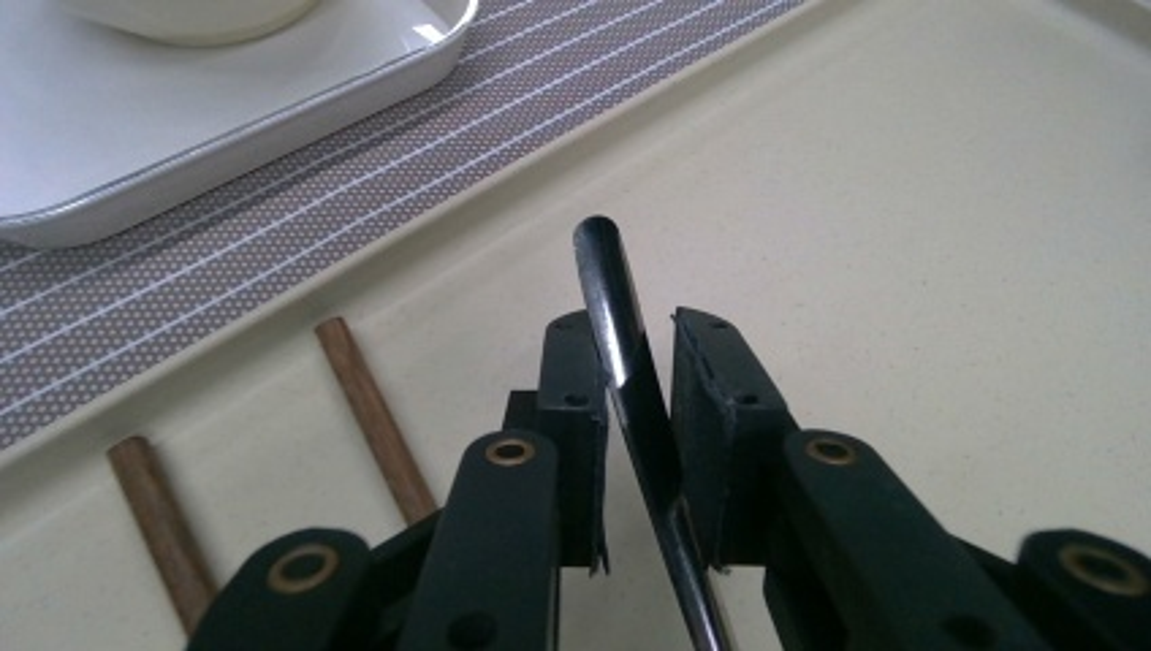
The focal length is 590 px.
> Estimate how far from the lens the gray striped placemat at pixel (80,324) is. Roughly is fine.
5 in.
